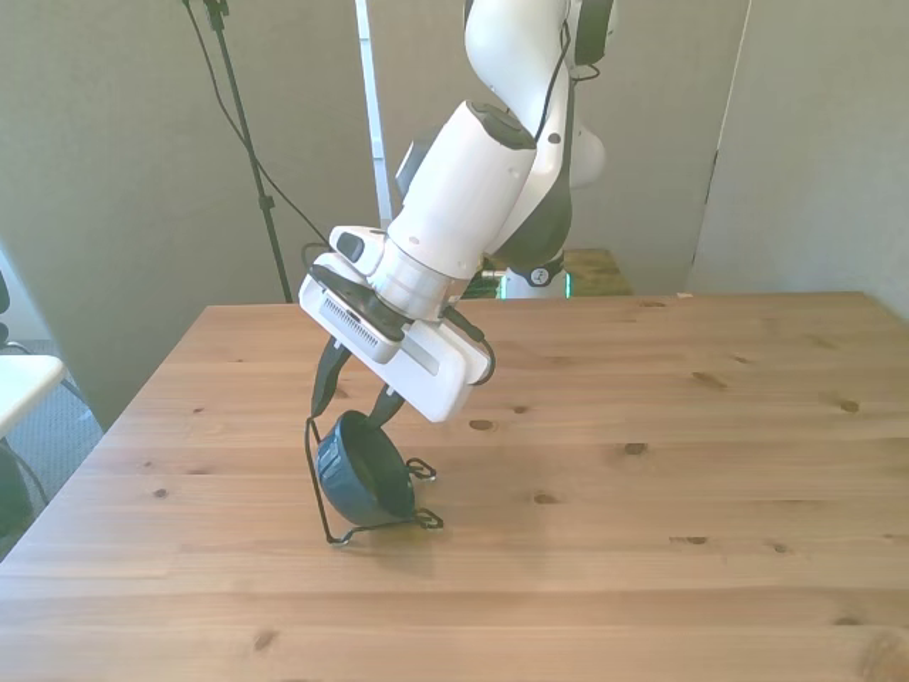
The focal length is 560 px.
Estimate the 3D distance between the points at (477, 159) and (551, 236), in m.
0.140
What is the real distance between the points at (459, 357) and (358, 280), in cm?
11.8
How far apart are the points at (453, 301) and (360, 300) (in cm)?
9.4
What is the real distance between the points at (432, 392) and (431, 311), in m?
0.073
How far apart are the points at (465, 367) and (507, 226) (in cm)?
14.8
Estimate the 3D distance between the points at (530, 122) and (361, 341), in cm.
32.3
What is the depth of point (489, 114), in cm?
43.3
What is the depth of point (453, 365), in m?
0.484
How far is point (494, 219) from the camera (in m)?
0.453
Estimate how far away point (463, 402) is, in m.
0.513
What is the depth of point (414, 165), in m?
0.490
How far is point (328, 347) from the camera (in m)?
0.557
